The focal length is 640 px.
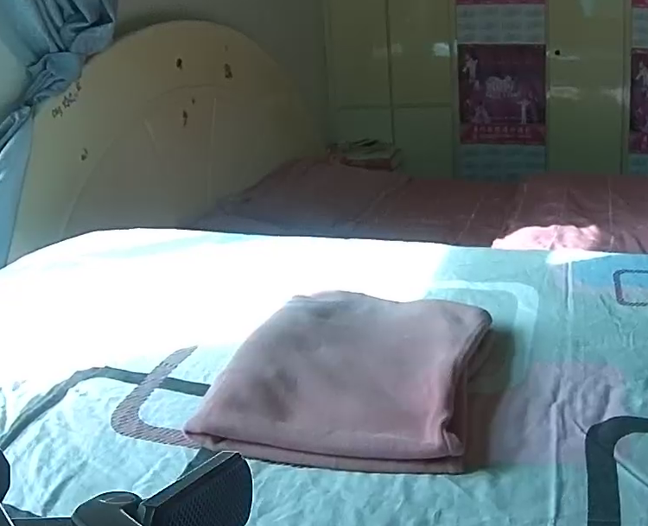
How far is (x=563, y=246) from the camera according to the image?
1.479m

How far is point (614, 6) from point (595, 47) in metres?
0.207

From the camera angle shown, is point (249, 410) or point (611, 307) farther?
point (611, 307)

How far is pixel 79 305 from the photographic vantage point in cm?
89.0

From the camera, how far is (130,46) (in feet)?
5.311

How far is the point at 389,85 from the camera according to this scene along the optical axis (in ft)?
9.508

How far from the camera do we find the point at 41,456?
1.840 ft

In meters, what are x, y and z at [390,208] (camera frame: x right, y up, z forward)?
(0.220, 0.181, 2.137)

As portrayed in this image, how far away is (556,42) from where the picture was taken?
2546 mm

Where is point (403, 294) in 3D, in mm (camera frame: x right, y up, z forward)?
(103, -41, 831)

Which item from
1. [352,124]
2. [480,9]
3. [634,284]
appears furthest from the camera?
[352,124]

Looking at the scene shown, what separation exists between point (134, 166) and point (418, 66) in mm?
1591

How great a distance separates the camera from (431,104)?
286.1 centimetres

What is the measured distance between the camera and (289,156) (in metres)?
2.595

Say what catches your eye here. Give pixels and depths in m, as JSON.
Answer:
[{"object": "pink cover", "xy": [595, 217], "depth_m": 1.700}, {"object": "rounded headboard", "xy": [163, 122], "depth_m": 1.800}]

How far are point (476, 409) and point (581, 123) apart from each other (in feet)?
7.883

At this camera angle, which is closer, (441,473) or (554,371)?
(441,473)

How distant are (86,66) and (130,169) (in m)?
0.311
